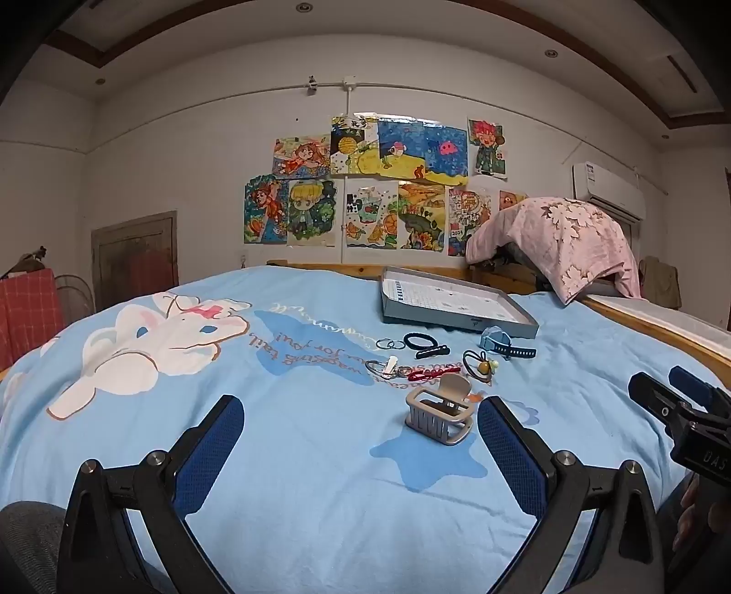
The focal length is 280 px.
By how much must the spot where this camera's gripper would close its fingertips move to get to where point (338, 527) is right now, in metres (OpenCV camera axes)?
(-0.014, 0.096, 0.010)

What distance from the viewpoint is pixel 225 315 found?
389 mm

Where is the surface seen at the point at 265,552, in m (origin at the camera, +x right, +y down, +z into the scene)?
(-0.056, 0.136, 0.115)

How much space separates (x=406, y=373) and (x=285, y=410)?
0.182m

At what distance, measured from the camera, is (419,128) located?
1262 millimetres

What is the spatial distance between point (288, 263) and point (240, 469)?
1.348m

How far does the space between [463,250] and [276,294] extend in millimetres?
1220

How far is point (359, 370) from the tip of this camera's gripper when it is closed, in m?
0.220

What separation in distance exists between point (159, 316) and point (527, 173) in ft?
6.102

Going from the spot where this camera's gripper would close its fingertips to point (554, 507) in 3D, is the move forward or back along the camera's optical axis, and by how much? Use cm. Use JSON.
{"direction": "back", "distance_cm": 8.7}

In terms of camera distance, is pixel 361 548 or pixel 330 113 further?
pixel 330 113

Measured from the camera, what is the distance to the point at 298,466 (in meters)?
0.188

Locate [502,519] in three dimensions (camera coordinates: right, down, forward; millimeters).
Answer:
(95, 135, 137)

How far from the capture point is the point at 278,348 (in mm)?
350

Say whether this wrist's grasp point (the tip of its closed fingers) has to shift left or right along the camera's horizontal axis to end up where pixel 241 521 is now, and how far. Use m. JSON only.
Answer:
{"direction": "left", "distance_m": 0.076}

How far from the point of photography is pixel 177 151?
1.231 m

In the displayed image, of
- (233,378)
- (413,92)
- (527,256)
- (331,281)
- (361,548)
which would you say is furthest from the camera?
(413,92)

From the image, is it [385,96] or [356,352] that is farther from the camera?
[385,96]

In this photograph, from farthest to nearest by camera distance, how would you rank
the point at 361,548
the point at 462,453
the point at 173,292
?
the point at 173,292, the point at 462,453, the point at 361,548

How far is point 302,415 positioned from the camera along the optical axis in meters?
0.241

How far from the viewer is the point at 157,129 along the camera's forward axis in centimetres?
116.9

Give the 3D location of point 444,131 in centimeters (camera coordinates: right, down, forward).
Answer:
(46.4, -104.4, 126.6)

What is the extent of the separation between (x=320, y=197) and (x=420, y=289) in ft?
3.087

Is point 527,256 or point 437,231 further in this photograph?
point 437,231

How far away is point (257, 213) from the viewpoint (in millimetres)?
1371

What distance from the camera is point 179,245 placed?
139.5 centimetres

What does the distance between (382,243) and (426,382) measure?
3.904 ft
